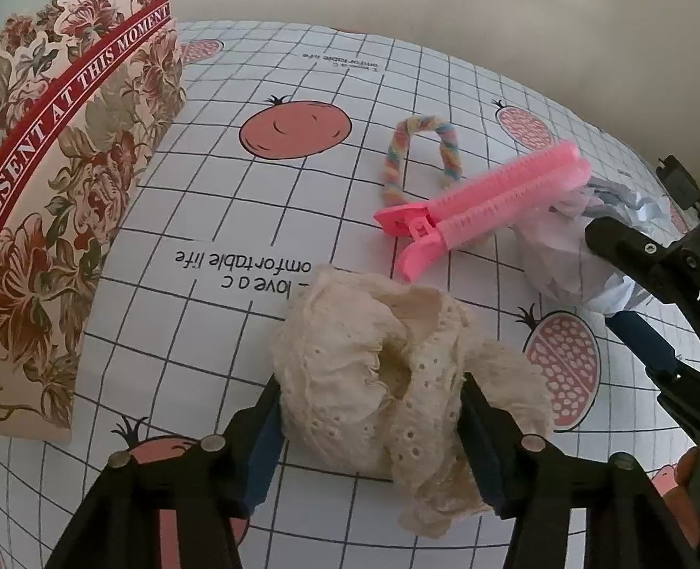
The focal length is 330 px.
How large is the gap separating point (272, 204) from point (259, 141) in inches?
2.05

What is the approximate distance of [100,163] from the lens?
0.115m

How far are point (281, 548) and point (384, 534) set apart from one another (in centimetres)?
4.1

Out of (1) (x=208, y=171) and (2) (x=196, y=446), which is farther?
(1) (x=208, y=171)

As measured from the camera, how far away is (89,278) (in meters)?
0.122

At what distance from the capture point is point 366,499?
4.36 inches

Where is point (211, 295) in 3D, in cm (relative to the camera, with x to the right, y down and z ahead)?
(-6.1, 0.5, 13.9)

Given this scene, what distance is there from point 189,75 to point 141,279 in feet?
0.624

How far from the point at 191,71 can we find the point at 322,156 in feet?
0.538

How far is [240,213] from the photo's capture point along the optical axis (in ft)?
0.522

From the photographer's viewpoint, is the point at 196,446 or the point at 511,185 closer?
the point at 196,446

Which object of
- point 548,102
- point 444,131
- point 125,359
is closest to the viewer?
point 125,359

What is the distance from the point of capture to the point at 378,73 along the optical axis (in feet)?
0.785

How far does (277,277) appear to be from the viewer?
0.483 ft

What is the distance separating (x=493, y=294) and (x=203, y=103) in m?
0.228

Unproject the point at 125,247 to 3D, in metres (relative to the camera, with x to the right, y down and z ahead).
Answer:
(-0.115, -0.020, 0.142)

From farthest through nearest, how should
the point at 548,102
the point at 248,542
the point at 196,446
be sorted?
the point at 548,102 → the point at 248,542 → the point at 196,446

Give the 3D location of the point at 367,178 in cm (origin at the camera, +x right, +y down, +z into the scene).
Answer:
(1.0, -6.0, 18.1)

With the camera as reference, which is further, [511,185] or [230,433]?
[511,185]

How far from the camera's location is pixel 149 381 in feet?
0.386

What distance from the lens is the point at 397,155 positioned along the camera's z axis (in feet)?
0.564

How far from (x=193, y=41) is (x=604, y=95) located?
50.6 cm

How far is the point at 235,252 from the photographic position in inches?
5.89
